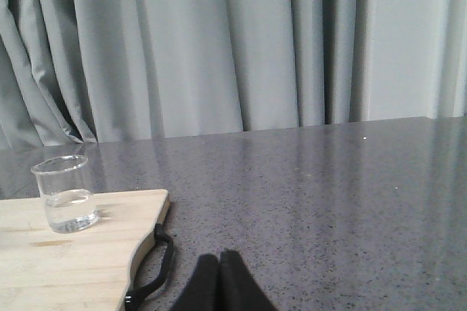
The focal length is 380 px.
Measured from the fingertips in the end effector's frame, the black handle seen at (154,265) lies 55 mm left, 111 mm down and 174 mm forward.
